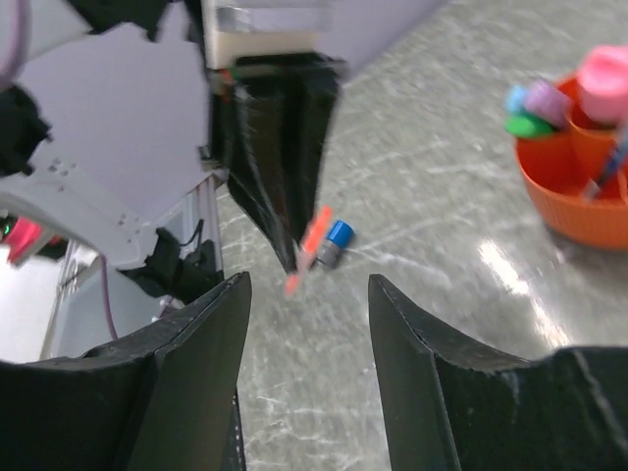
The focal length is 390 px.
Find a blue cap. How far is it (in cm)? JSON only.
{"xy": [513, 103], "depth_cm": 32.8}
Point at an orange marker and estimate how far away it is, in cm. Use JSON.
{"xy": [315, 235], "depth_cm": 25.2}
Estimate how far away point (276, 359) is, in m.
0.502
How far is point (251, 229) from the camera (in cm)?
67.2
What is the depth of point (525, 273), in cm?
37.8
